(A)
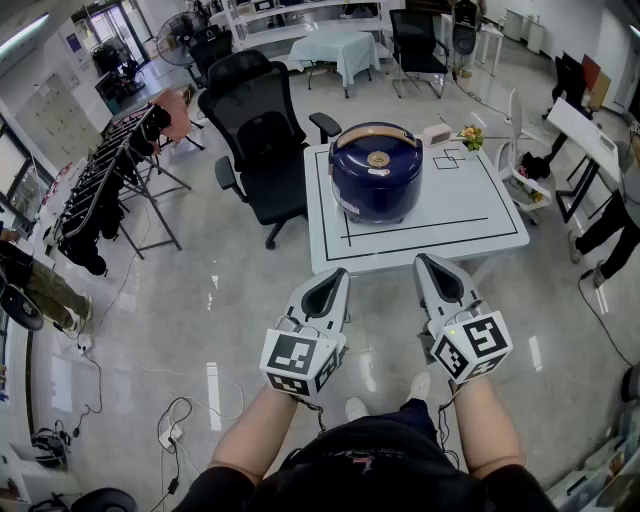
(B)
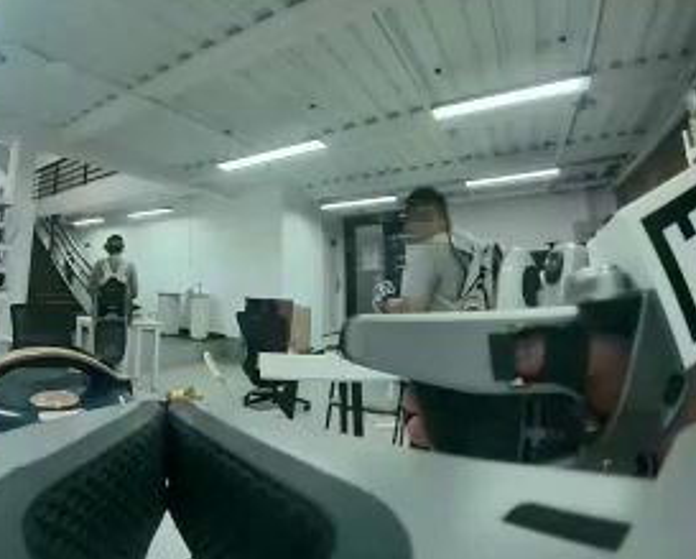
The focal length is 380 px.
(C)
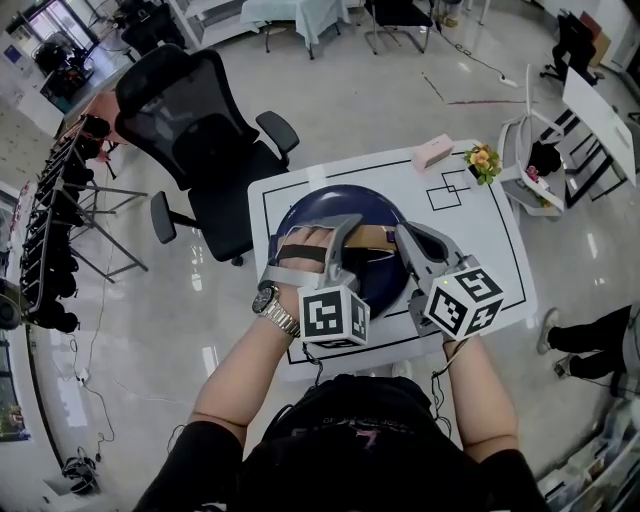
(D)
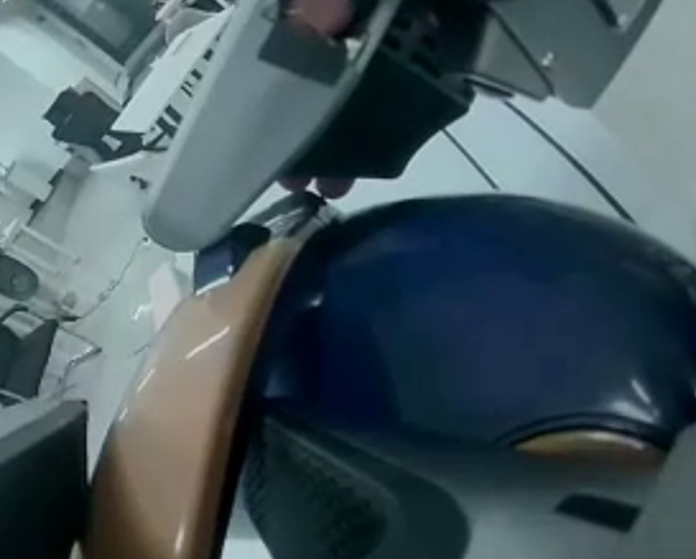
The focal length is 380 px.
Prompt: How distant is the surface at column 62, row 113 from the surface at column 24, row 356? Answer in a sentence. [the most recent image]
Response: It comes to 1.79 m.

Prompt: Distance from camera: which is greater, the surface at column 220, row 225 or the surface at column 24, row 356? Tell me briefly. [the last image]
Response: The surface at column 24, row 356, I'd say.

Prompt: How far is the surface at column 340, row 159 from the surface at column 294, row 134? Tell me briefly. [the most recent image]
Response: Around 0.04 m.

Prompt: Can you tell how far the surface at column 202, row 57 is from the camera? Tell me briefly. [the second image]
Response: Estimated at 2.34 m.

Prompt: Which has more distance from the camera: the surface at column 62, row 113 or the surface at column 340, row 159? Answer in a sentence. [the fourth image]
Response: The surface at column 62, row 113 sits farther back.

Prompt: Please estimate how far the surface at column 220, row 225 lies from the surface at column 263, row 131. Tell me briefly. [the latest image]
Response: About 0.03 m.

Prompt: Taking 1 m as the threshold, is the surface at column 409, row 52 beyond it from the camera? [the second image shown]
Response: yep

